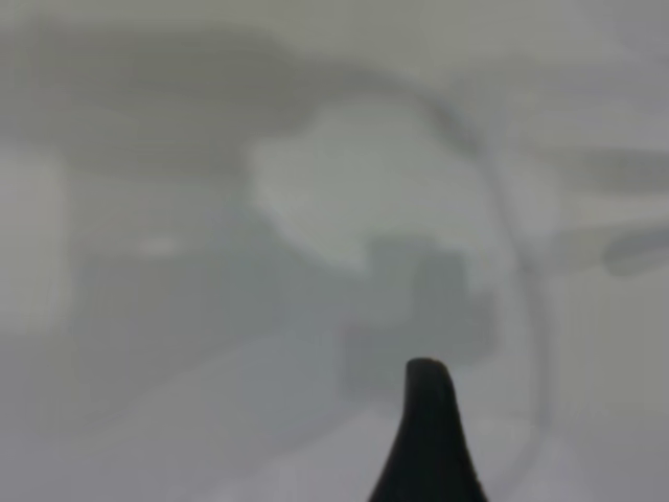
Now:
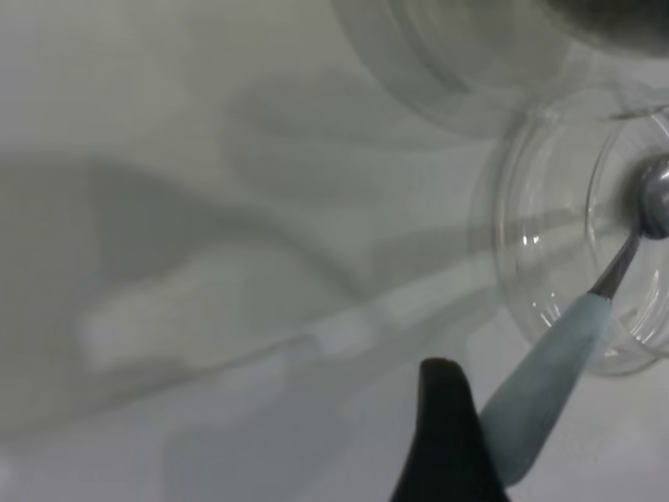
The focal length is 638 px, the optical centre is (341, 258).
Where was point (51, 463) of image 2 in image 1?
[408, 252]
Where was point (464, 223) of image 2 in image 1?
out of view
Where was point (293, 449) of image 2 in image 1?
[545, 301]
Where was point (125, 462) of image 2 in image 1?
[446, 268]
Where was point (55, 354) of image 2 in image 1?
[428, 187]
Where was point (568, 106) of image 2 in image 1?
out of view
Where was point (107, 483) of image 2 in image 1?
[432, 276]
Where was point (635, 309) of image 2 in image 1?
out of view
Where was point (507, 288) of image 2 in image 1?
out of view
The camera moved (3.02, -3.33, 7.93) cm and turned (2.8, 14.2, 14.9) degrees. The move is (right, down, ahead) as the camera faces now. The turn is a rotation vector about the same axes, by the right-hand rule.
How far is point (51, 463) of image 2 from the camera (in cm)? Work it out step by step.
Same point in image 1: (408, 252)
Lens distortion: small
Corrected for the turn = (408, 252) rotated by (-2.8, -14.2, -14.9) degrees = (251, 287)
Disparity in x = 251 - 51 = 200 px
Pixels from centre = 251 - 341 = -90 px
Depth = (focal length × move right - pixels from centre × move ahead) / disparity = (638 × 3.02 - (-90) × 7.93) / 200 = (1926.76 - (-713.7)) / 200 = 2640.46 / 200 = 13.2 cm
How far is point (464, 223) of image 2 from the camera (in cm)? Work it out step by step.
Same point in image 1: out of view, so can't triangulate
Depth ≈ 18.8 cm
